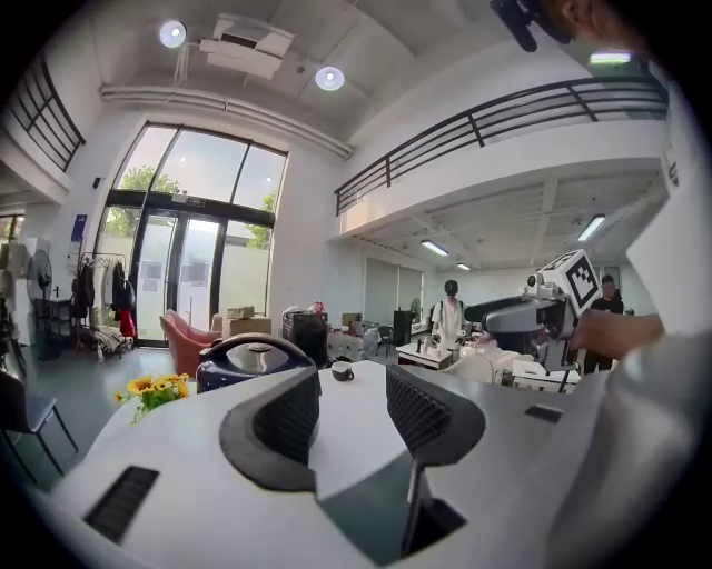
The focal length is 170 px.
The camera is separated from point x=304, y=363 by 37 centimetres.
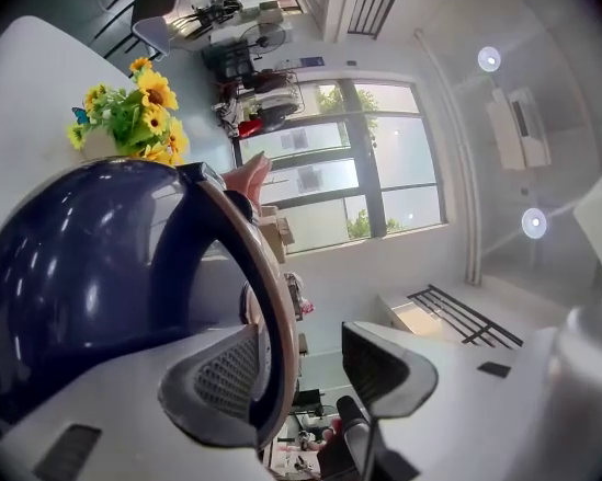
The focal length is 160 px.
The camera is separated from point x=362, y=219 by 322 centimetres.
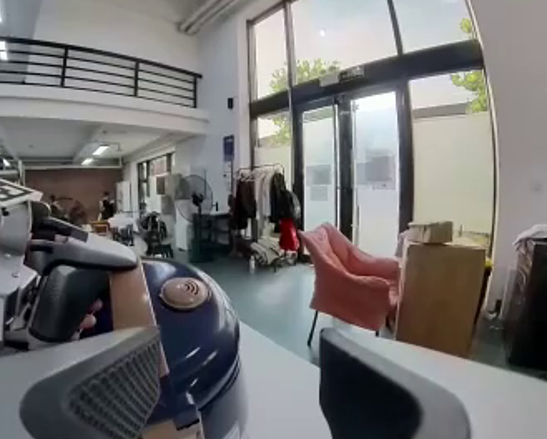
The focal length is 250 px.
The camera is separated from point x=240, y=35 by 407 centimetres.
